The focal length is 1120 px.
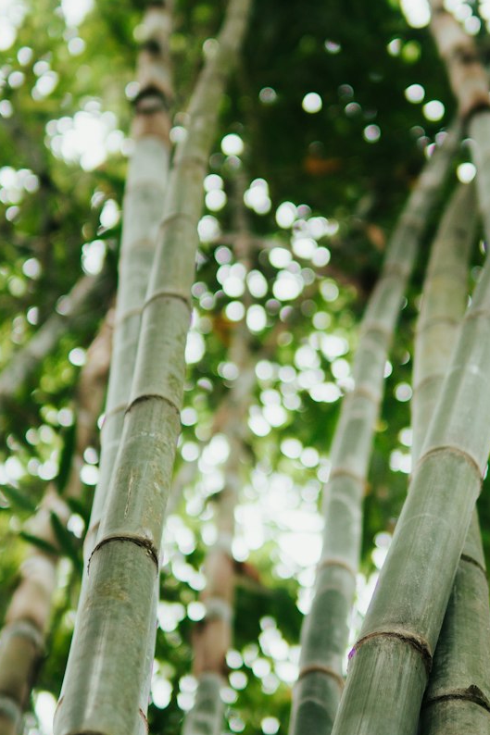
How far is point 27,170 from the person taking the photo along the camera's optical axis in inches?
167

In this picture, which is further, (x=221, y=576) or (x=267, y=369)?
(x=267, y=369)

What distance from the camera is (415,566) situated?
128 centimetres

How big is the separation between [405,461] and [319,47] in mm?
1509

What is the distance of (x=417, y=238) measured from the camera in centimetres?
283

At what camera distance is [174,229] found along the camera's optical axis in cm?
181

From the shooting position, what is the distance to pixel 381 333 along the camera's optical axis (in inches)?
100

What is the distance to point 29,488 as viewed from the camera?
3.60 metres

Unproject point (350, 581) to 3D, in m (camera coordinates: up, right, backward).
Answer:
(-0.38, 0.19, -2.00)

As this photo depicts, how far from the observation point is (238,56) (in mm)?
3792

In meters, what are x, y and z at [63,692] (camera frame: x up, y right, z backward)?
(-0.32, -0.18, -1.13)

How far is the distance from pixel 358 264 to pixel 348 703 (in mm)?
2637

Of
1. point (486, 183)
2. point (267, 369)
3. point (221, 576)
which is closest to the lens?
point (486, 183)

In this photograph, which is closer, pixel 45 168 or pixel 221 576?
pixel 221 576

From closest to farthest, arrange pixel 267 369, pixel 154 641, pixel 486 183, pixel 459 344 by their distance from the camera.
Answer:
1. pixel 154 641
2. pixel 459 344
3. pixel 486 183
4. pixel 267 369

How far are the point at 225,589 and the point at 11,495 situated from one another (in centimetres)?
56

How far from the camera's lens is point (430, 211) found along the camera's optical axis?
10.2 ft

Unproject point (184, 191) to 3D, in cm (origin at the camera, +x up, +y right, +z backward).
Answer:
(30, -10, -191)

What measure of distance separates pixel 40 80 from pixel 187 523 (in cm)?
188

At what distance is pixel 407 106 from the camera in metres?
3.92

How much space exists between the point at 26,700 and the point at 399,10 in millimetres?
2857

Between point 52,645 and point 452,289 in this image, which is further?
point 52,645

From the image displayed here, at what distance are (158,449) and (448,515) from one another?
0.36 meters
